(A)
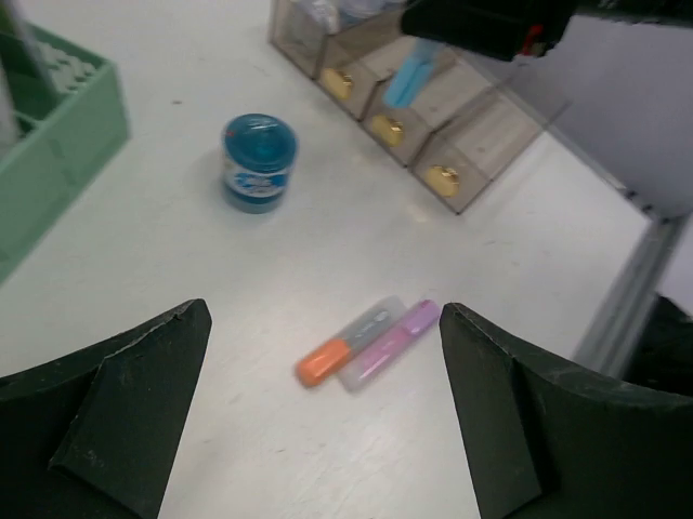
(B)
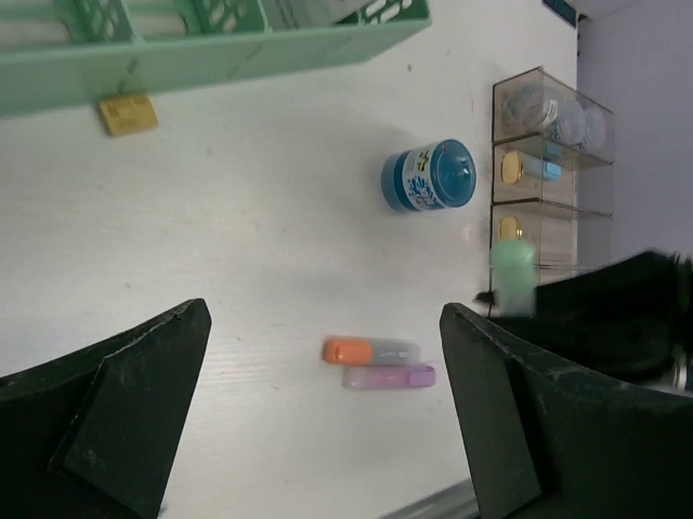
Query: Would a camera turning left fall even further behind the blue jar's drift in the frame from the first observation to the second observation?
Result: yes
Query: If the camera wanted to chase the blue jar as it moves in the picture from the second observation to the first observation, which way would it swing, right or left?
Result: left
